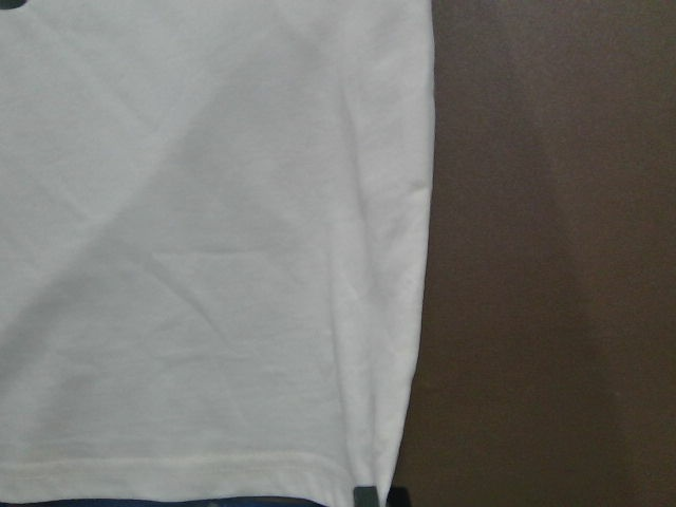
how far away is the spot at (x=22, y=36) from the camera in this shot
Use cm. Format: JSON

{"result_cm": 24.7}

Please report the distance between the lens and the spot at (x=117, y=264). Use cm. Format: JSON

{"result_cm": 23.7}

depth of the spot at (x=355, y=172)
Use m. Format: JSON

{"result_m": 0.211}

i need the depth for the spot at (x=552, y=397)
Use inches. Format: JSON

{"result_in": 7.8}

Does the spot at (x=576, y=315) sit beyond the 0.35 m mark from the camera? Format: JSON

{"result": false}

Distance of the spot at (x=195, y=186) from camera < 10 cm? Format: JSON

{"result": false}

